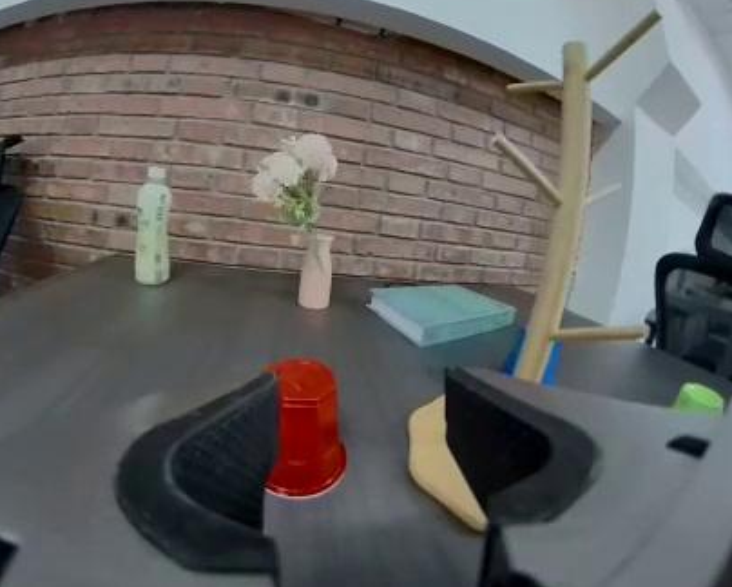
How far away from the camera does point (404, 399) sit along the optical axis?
29.6 cm

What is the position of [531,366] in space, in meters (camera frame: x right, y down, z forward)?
(0.123, 0.059, 0.190)

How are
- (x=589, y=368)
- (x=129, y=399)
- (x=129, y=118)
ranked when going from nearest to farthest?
(x=129, y=399) → (x=589, y=368) → (x=129, y=118)

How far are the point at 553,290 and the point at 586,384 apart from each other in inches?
10.99

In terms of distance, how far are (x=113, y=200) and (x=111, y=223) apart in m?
0.06

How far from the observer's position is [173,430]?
0.05m

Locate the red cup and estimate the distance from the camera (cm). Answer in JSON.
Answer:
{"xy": [305, 430], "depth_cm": 16.7}

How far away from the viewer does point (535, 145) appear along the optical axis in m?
0.74

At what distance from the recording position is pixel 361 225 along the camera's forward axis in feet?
2.27

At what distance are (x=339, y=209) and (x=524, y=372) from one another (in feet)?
1.90

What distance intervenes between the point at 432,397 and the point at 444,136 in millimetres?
674

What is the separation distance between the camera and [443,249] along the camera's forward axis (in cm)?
77.0

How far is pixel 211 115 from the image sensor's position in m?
0.52

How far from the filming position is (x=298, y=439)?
16.7 cm

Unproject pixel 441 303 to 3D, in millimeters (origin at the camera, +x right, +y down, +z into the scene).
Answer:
(142, 21, 514)

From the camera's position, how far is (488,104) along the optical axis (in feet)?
2.15

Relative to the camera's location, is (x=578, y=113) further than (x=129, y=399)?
No

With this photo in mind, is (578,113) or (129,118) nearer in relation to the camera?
(578,113)
